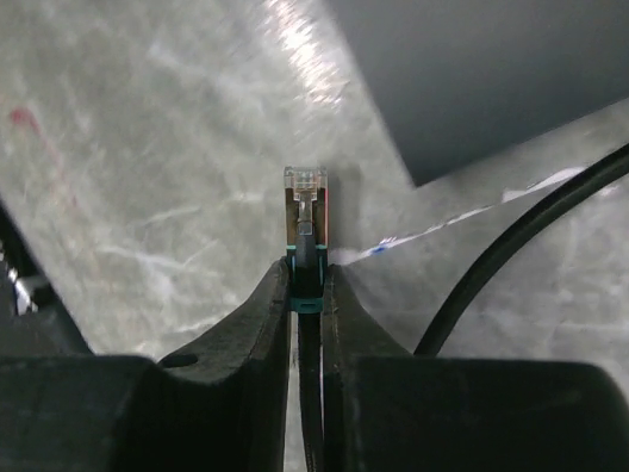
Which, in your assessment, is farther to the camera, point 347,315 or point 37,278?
point 37,278

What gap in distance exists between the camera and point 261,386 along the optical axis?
6.3 cm

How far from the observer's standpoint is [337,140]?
13.8cm

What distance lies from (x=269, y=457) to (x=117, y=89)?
0.426 ft

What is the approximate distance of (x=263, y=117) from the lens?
14.2 centimetres

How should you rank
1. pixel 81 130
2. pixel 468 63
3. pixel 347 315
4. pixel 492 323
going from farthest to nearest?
pixel 81 130 → pixel 492 323 → pixel 468 63 → pixel 347 315

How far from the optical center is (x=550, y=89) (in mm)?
117

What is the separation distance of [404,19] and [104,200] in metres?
0.12

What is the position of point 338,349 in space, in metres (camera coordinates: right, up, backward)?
(0.004, -0.020, -0.082)

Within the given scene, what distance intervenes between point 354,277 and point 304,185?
3.7 cm

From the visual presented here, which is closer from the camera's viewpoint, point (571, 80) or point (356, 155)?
point (571, 80)

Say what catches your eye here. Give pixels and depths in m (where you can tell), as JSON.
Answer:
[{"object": "box", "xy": [508, 41], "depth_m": 0.117}, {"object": "clear plug", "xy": [305, 205]}]

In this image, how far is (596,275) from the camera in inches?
5.06

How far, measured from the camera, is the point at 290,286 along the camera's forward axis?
0.417 feet

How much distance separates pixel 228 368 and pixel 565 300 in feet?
0.35

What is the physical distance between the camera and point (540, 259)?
131 millimetres

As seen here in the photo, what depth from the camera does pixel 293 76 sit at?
13.6 centimetres

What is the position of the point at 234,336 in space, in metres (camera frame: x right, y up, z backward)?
(-0.015, -0.019, -0.088)
